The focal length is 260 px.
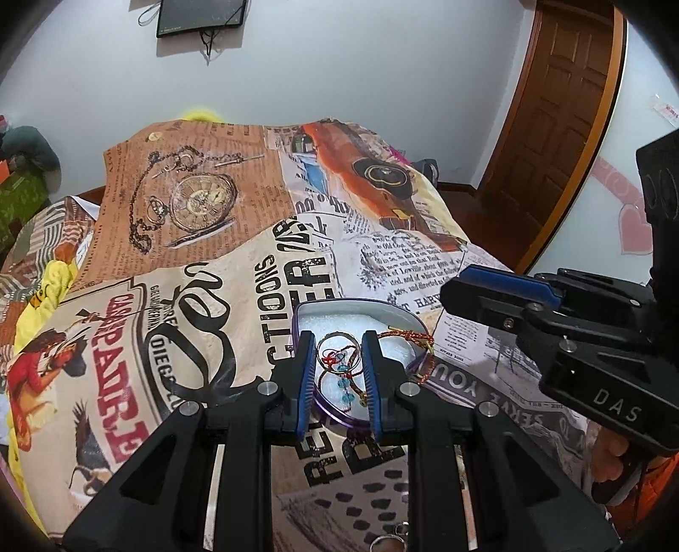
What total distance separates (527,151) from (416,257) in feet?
6.101

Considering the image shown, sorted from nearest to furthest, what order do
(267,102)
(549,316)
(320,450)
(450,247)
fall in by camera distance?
(549,316) < (320,450) < (450,247) < (267,102)

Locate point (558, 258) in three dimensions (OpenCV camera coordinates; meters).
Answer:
(0.990, -0.066, 0.874)

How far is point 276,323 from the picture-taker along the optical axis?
199mm

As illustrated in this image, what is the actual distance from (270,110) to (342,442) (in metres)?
1.365

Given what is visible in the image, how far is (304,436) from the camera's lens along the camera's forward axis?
0.068m

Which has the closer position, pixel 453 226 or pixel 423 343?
pixel 423 343

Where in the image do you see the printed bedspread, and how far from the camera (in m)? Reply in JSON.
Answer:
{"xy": [212, 297], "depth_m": 0.234}

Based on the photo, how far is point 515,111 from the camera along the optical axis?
132.0cm

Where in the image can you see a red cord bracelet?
(410,338)

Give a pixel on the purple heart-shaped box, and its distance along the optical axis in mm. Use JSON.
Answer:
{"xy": [384, 312], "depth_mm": 197}

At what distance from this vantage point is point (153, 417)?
0.437ft

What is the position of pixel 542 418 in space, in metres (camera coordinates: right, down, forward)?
(0.174, 0.125, 0.147)

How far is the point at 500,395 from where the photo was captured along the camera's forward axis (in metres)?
0.173

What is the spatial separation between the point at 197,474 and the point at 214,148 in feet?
1.797

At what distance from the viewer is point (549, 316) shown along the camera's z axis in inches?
2.83

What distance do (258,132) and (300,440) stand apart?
727 mm

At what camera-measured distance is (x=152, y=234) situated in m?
0.340

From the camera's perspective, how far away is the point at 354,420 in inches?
5.24

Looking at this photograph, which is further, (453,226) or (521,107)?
(521,107)

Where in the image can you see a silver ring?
[338,349]
